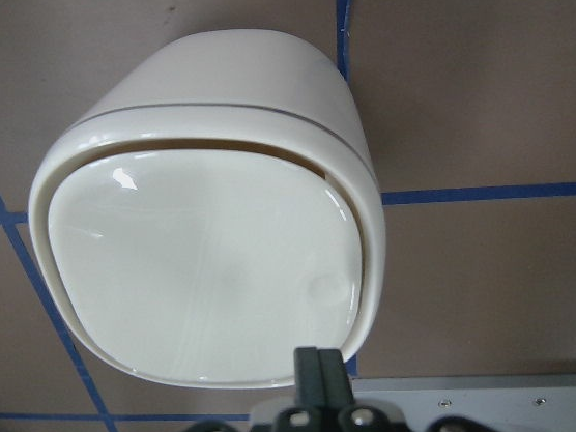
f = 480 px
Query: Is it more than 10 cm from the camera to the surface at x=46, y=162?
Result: Yes
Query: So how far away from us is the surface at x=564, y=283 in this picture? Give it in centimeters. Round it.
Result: 35 cm
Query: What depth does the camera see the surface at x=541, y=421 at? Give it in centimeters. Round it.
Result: 43 cm
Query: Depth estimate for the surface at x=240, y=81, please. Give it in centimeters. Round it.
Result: 18 cm
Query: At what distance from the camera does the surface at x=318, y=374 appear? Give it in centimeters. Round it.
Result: 14 cm
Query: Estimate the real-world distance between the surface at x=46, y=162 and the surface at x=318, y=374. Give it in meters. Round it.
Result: 0.11 m
